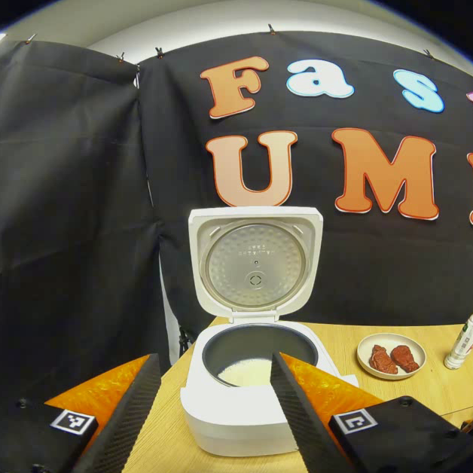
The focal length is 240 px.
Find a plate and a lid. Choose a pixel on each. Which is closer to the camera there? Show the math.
Plate: pixel (389, 340), depth ≈ 50.6 cm
Lid: pixel (254, 244), depth ≈ 41.9 cm
Comparison: 41.9 < 50.6
Answer: lid
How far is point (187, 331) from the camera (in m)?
1.162
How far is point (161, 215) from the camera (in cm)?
101.1
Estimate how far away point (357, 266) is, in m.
0.657
